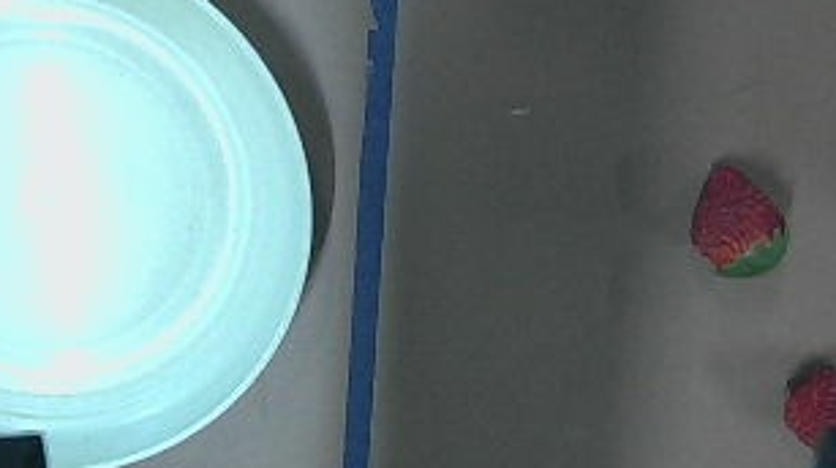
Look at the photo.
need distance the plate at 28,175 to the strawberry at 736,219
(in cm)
25 centimeters
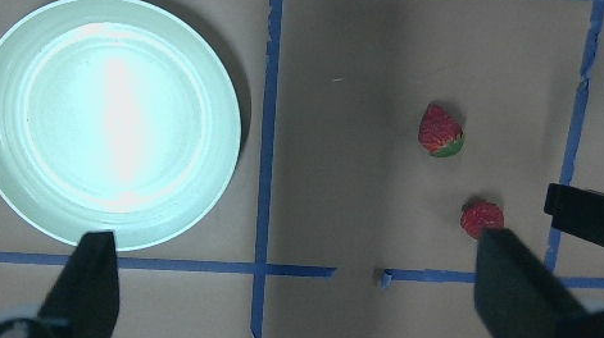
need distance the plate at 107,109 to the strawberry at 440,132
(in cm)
25 centimeters
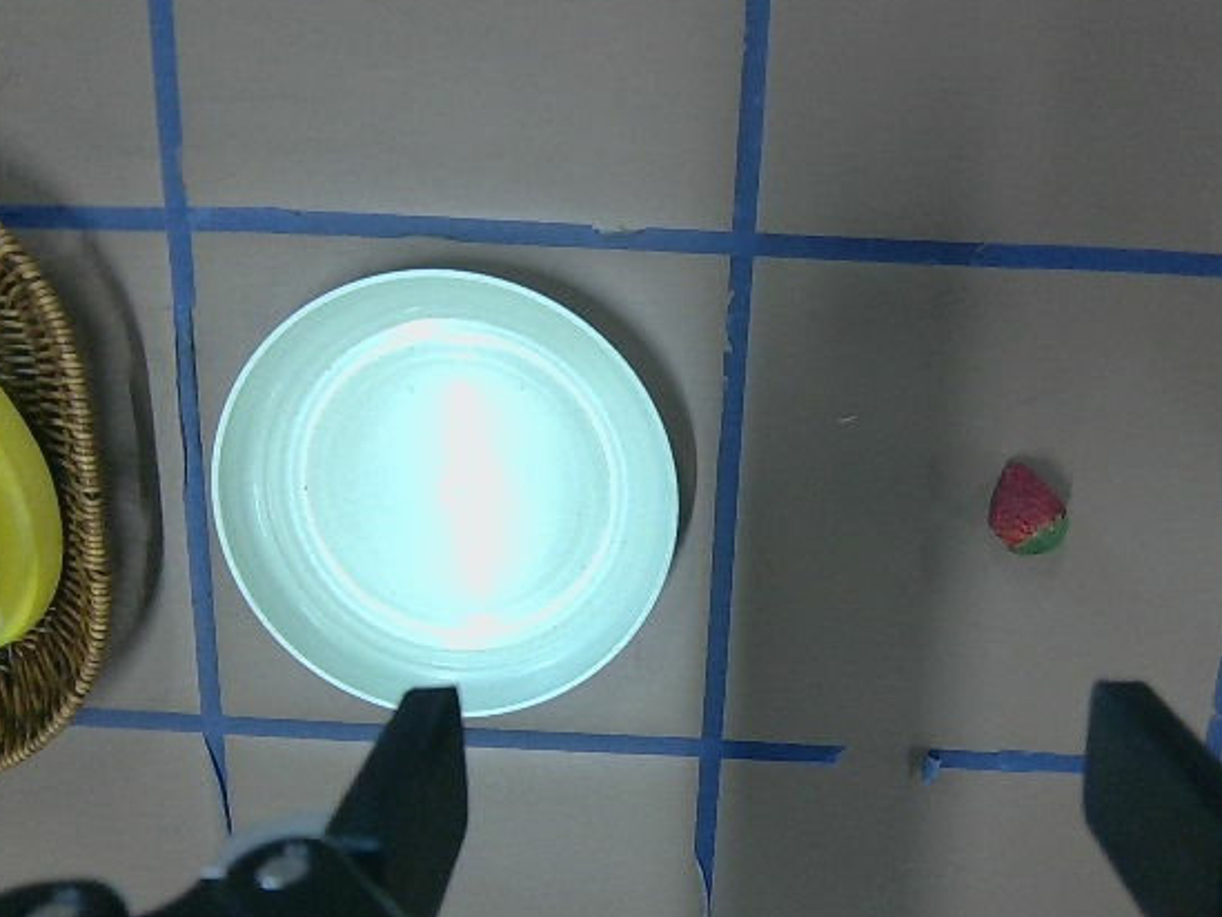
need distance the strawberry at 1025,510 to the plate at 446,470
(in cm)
25 centimeters
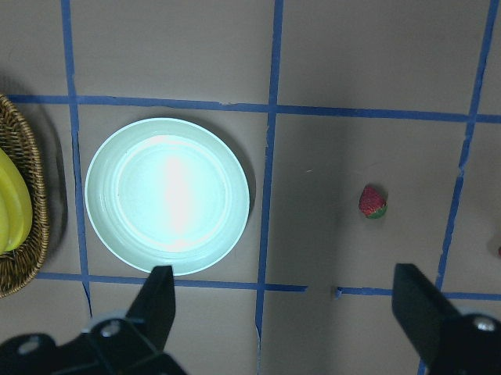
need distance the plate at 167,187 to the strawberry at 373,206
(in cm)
25 centimeters
